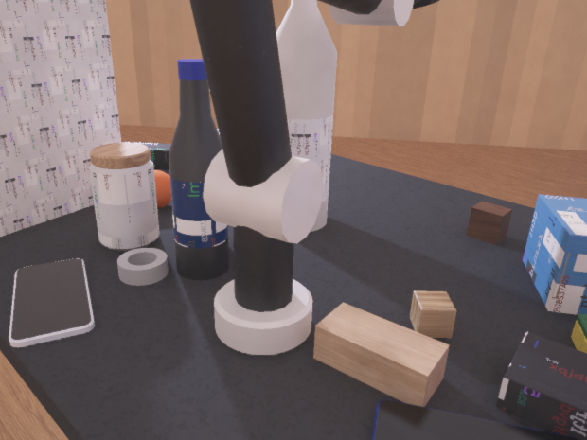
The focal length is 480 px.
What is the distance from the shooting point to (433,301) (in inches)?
17.89

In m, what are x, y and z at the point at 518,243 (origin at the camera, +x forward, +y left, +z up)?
(0.652, -0.302, -0.032)

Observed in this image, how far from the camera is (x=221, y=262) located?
54.3cm

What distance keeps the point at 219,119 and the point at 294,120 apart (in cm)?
26.0

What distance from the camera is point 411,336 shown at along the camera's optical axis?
15.81 inches

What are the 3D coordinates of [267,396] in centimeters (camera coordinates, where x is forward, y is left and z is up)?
(38.0, 2.0, -13.9)

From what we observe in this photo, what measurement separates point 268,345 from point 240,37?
0.821 ft

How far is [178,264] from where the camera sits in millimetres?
545

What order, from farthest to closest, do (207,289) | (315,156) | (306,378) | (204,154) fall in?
(315,156)
(207,289)
(204,154)
(306,378)

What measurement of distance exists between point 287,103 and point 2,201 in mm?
380

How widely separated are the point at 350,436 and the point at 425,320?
0.468ft

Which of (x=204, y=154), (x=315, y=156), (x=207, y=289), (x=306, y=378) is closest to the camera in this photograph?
(x=306, y=378)

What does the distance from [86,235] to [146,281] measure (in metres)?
0.164

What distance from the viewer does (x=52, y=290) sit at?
495mm

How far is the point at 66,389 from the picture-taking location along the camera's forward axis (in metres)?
0.381

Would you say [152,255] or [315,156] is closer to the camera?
[152,255]

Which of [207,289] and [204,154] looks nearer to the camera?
[204,154]

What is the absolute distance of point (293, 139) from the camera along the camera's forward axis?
611 mm

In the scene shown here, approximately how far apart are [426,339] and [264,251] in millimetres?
152

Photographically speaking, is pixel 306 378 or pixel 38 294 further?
pixel 38 294

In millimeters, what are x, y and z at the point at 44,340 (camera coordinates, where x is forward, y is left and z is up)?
(431, 221, -107)

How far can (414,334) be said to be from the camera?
40.4cm

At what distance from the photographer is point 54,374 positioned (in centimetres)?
39.6
